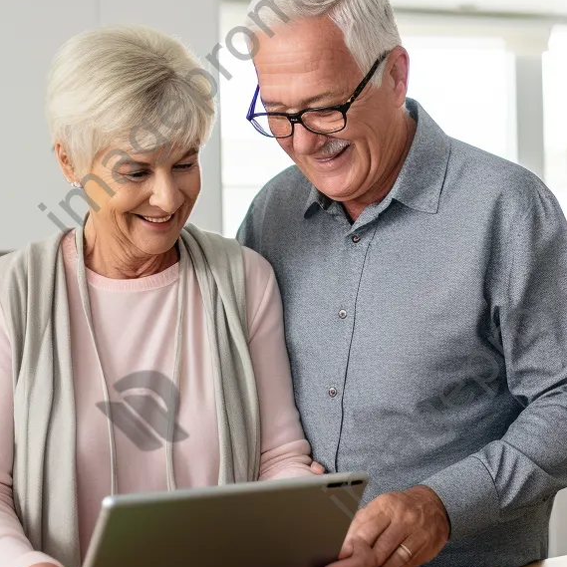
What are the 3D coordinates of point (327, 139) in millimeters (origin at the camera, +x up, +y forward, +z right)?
(218, 1790, 66)

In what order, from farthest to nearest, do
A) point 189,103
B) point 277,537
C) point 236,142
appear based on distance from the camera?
point 236,142
point 189,103
point 277,537

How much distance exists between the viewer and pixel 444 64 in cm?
441

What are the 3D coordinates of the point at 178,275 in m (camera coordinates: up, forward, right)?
(0.01, 1.80, -0.16)

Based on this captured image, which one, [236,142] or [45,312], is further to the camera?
[236,142]

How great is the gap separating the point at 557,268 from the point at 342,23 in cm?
49

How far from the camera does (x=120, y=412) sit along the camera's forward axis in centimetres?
168

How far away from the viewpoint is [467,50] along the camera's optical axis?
176 inches

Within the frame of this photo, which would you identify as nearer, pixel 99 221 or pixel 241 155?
pixel 99 221

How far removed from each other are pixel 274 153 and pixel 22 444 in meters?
2.56

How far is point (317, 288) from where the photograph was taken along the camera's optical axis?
6.19ft

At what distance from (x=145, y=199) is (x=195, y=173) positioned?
0.10 metres

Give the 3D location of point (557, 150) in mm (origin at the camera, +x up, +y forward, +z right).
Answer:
(513, 4614, 1063)

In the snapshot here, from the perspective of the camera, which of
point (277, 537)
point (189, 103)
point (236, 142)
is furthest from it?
point (236, 142)

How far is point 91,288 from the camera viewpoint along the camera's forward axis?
1740mm

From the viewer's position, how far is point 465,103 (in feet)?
14.5

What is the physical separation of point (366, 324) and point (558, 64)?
3.10 meters

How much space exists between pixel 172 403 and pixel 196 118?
16.4 inches

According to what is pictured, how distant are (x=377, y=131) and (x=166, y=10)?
1.58m

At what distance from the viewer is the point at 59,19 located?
3.10 m

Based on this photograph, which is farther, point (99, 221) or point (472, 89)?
point (472, 89)

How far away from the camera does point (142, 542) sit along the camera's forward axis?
127 centimetres

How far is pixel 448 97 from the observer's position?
4.40 metres
